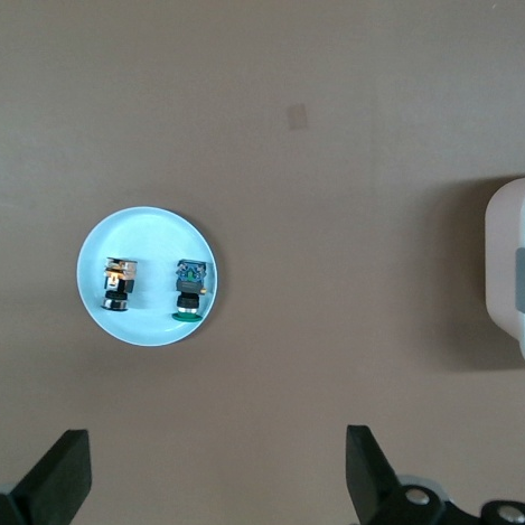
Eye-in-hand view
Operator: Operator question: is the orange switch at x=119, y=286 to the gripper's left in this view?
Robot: yep
